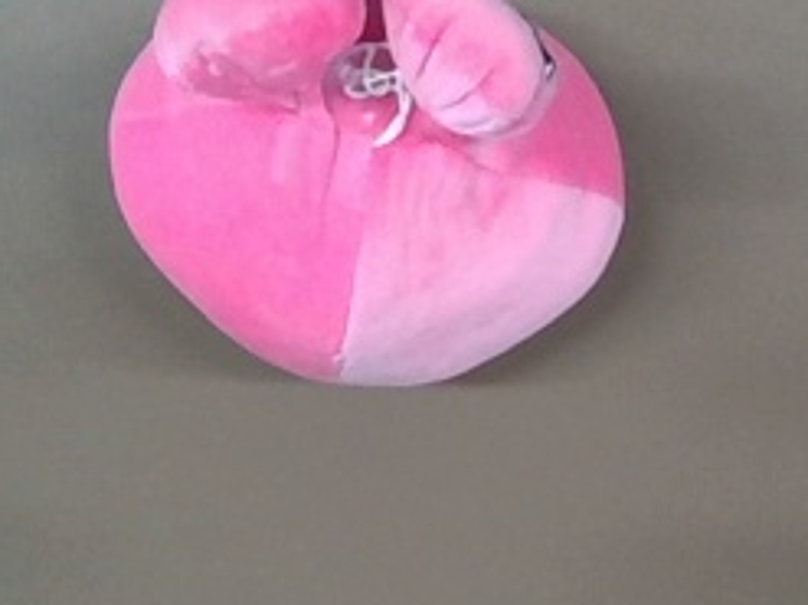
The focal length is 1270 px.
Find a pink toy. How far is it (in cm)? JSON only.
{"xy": [371, 168], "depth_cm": 38.1}
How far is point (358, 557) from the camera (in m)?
0.567
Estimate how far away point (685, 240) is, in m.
0.538
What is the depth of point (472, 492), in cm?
56.1
